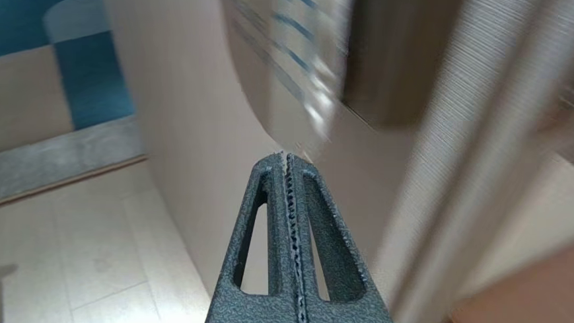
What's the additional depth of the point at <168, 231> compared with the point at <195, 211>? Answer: 401 mm
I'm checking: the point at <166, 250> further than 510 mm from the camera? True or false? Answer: true
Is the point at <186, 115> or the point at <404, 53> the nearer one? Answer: the point at <404, 53>
